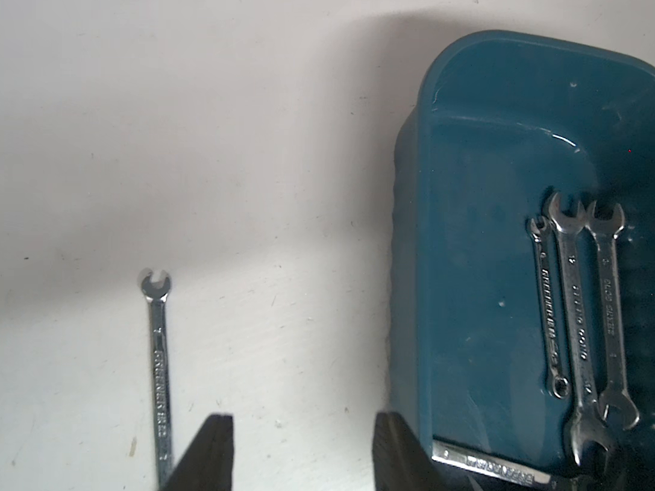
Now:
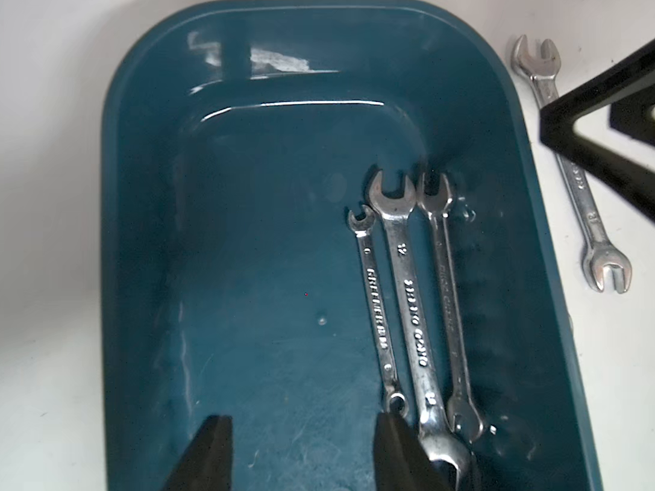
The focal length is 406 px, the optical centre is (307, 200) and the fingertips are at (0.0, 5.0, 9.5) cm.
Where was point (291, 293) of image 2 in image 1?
[478, 275]
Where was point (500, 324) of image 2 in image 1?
out of view
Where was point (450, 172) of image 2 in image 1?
[622, 202]
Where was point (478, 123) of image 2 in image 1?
out of view
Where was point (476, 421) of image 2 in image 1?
[631, 412]
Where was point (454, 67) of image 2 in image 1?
[651, 117]
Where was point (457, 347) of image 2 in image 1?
[615, 349]
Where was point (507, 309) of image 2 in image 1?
out of view
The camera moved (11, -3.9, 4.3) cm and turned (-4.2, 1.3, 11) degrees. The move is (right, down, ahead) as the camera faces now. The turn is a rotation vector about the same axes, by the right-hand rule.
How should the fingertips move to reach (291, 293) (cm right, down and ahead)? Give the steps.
In image 1: (478, 275)
Lens distortion: small
Without the rotation = (478, 275) rotated by (4.2, -1.3, -11) degrees = (474, 212)
Shift in x = 474 - 291 = 183 px
Pixels from centre = 474 - 307 = 167 px
Depth = (focal length * move right - pixels from centre * move ahead) / shift = (406 * 11 - 167 * 4.3) / 183 = (4466 - 718.1) / 183 = 3747.9 / 183 = 20.5 cm
Right of the camera ≈ -0.8 cm
Down from the camera ≈ 4.4 cm
Offset = (right, down, depth) - fingertips = (-0.8, 4.4, 20.5) - (0.0, 5.0, 9.5) = (-0.8, -0.6, 11.0) cm
Between the fingers? no
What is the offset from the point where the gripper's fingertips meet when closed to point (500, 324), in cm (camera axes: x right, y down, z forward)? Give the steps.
In image 1: out of view, so can't triangulate
Estimated depth ≈ 18.0 cm
Right of the camera ≈ 8.6 cm
Down from the camera ≈ 5.2 cm
Offset = (right, down, depth) - fingertips = (8.6, 5.2, 18.0) - (0.0, 5.0, 9.5) = (8.6, 0.2, 8.5) cm
Between the fingers? no
